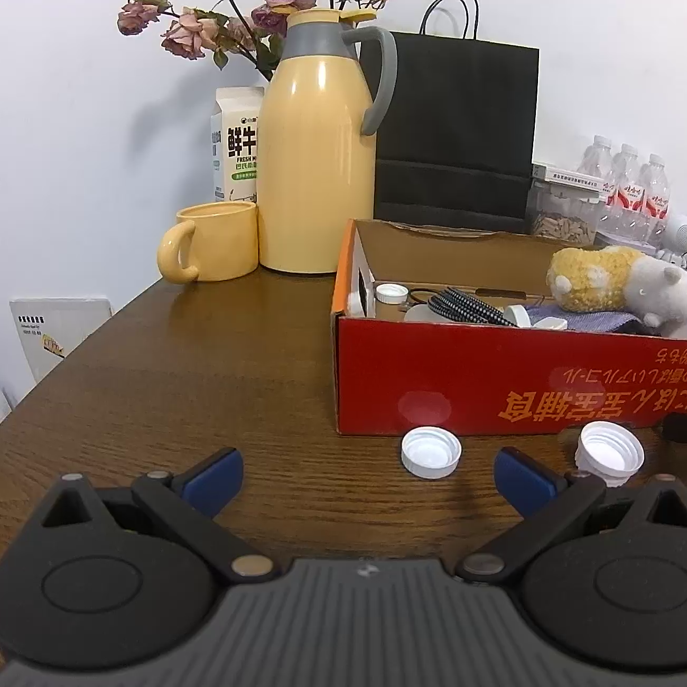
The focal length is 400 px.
If you index the photo as a matrix with rows counted from the top, does the yellow mug near 213,243 sit in a later row than the small white cap near 430,452?
=> no
At the same distance, could all of the small white cap near 430,452 be captured in a frame sized to just contain the yellow mug near 213,243?
=> yes
Which side of the yellow mug near 213,243, right or left from the camera's view, is farther from the larger ribbed white cap near 609,454 for a hand to reach in?
=> left
Where should a text box go to avoid covering the yellow mug near 213,243, left or right?
=> right
With x increasing rightward in the image, would sorting the list [the yellow thermos near 313,158, the larger ribbed white cap near 609,454] by ascending x leave it unchanged?
=> yes
